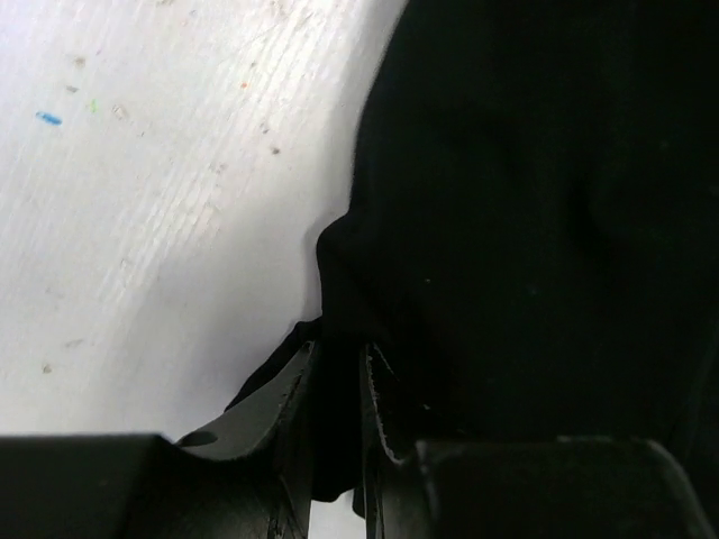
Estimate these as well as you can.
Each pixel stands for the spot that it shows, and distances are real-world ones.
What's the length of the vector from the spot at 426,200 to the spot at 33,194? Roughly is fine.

about 11 centimetres

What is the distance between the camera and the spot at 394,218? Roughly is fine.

about 14 centimetres

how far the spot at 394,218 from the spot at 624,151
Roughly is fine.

about 8 centimetres

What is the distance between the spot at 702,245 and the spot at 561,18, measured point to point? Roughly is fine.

about 9 centimetres

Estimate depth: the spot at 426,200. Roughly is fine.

about 14 centimetres

